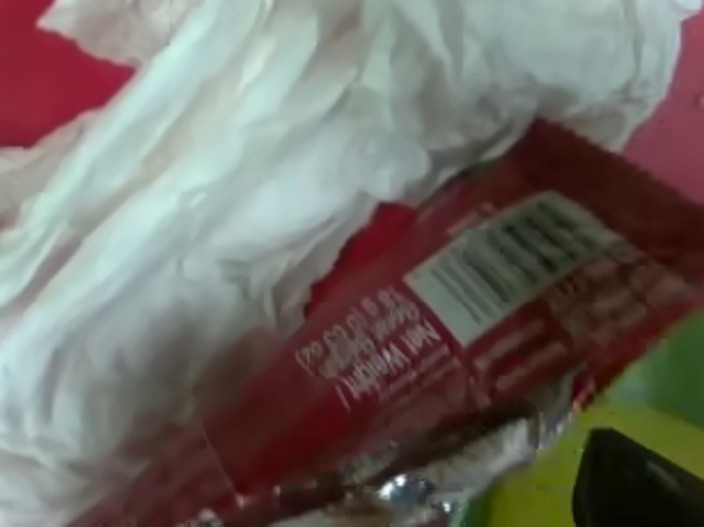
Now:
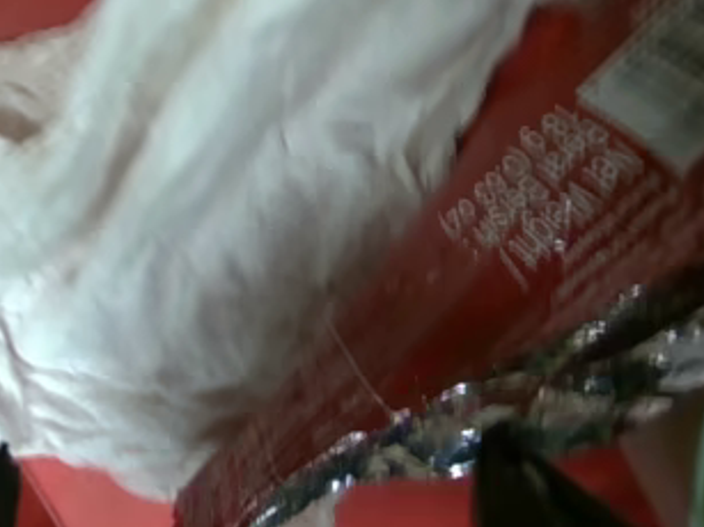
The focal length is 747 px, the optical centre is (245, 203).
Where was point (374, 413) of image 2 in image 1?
[225, 496]
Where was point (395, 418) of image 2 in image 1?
[241, 502]
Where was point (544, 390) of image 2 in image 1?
[352, 493]
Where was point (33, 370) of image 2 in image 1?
out of view
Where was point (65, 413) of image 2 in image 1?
out of view
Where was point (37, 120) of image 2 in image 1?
out of view
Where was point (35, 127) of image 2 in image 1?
out of view
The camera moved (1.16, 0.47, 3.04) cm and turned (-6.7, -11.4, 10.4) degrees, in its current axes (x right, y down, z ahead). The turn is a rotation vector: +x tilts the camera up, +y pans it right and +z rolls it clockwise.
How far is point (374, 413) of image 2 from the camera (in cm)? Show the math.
In image 1: (225, 496)
Lens distortion: small
Corrected for the turn = (225, 496) rotated by (6.7, 11.4, -10.4) degrees = (417, 390)
Parallax in x = 417 - 374 = 43 px
Pixels from centre = 417 - 245 = 172 px
Depth = (focal length × move right - pixels from centre × move ahead) / parallax = (747 × 1.16 - 172 × 3.04) / 43 = (866.52 - 522.88) / 43 = 343.64 / 43 = 8.0 cm
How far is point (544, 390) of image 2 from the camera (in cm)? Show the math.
In image 1: (352, 493)
Lens distortion: small
Corrected for the turn = (352, 493) rotated by (6.7, 11.4, -10.4) degrees = (548, 372)
Parallax in y = 372 - 390 = -18 px
Pixels from centre = 372 - 203 = 169 px
Depth = (focal length × move down - pixels from centre × move ahead) / parallax = (747 × 0.47 - 169 × 3.04) / (-18) = (351.09 - 513.76) / (-18) = -162.67 / (-18) = 9.0 cm
